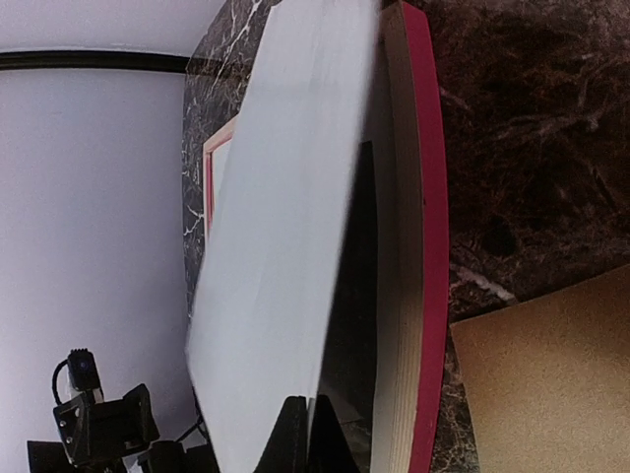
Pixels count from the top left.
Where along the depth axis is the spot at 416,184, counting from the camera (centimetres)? 13.9 cm
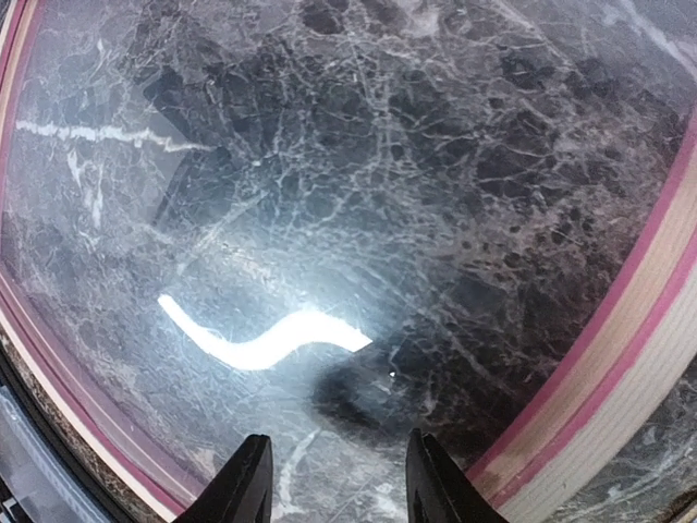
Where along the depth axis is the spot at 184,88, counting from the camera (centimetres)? 10.9 cm
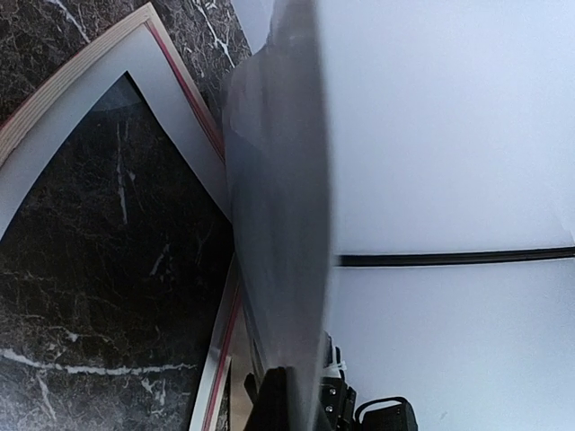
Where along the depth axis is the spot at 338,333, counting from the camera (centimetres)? 91.0 cm
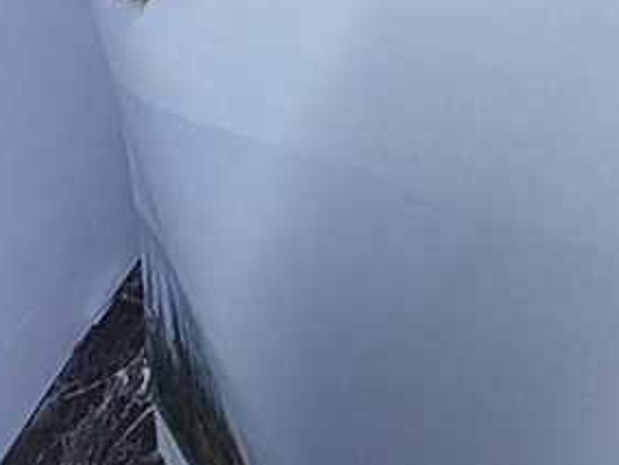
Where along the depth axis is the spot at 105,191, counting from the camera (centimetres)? 61.8 cm
